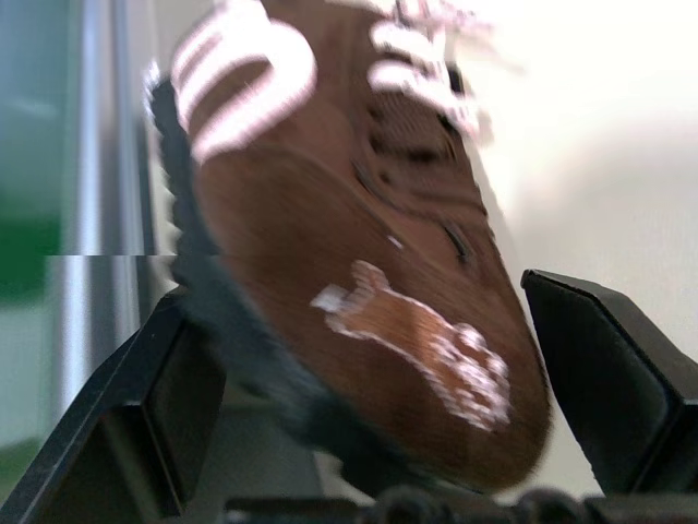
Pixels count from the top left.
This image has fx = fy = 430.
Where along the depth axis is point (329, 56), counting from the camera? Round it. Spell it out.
ten centimetres
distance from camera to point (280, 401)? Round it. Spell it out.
six centimetres
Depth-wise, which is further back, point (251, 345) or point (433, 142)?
point (433, 142)
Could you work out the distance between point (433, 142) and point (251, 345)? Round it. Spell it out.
six centimetres
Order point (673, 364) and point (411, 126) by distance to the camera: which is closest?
point (673, 364)
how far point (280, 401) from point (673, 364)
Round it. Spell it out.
six centimetres
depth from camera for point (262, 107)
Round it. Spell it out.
eight centimetres
